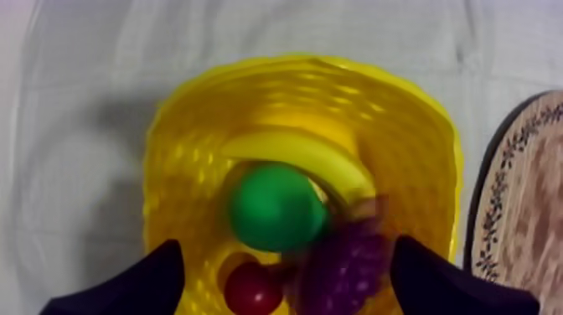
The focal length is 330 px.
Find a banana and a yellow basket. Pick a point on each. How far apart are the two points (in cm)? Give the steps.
Banana: pixel (276, 143), depth ≈ 26.3 cm
Yellow basket: pixel (327, 95), depth ≈ 22.6 cm
Difference in the image plane ≈ 4.8 cm
Depth difference = 26.3 - 22.6 = 3.7 cm
Total distance = √(difference in the image plane² + depth difference²) = √(4.8² + 3.7²) = 6.1 cm
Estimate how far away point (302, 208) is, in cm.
25.4
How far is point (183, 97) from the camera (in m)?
0.193
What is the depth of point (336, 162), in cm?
26.1
